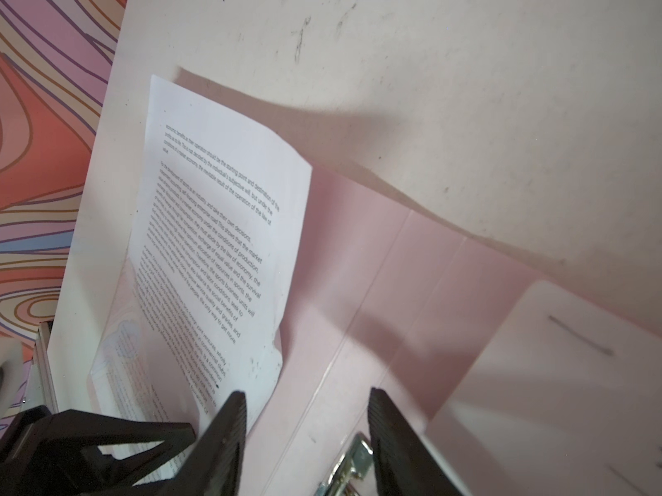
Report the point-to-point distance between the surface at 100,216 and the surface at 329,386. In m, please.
0.338 metres.
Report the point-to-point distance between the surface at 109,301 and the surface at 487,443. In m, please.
0.336 metres.
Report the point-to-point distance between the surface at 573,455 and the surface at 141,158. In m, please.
0.328 metres.
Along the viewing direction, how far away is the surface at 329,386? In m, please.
0.127 metres.
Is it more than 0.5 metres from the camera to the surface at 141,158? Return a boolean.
False
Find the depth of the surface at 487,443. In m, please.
0.096 metres.
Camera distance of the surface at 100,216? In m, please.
0.304 metres.
